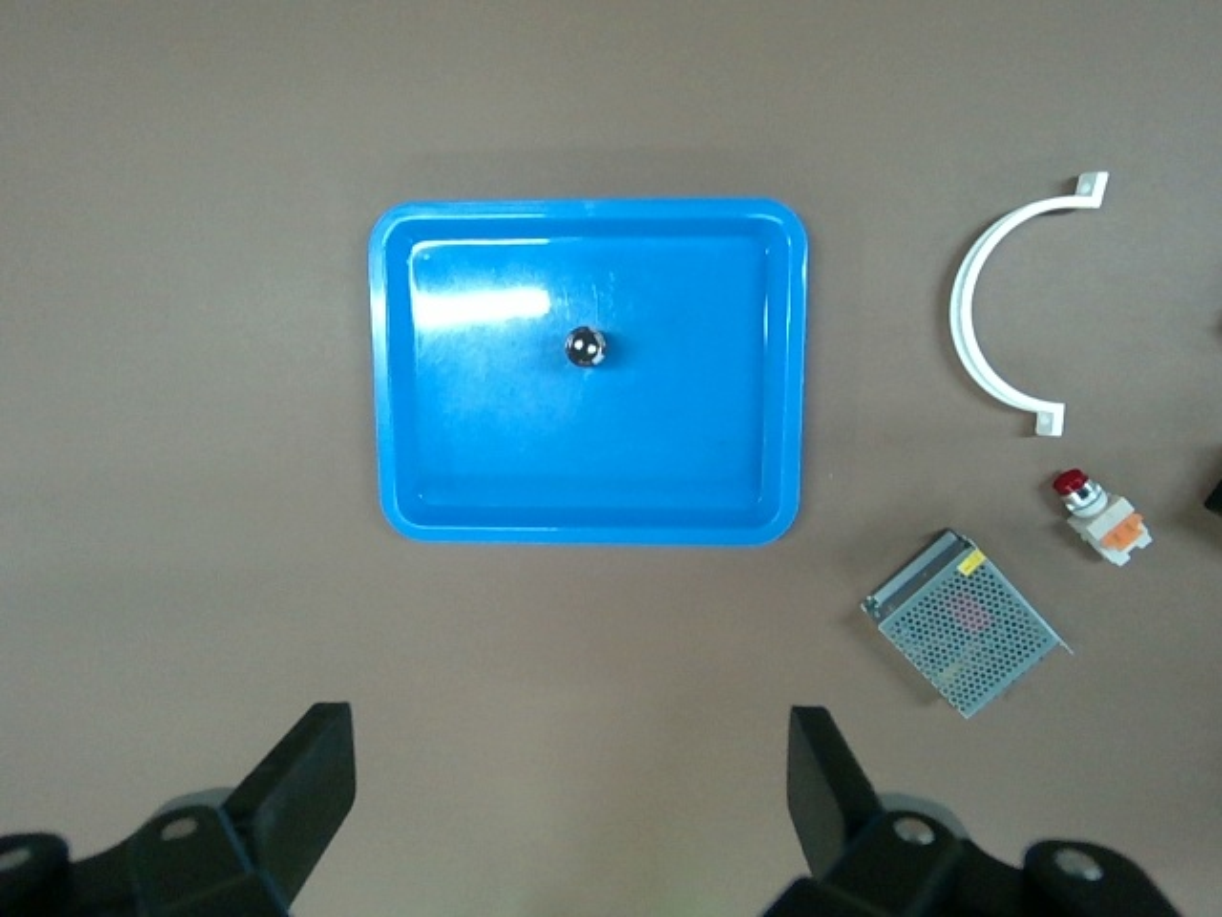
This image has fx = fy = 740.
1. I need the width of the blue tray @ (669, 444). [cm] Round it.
About 33 centimetres.
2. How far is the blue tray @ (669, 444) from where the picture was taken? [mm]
About 607 millimetres.
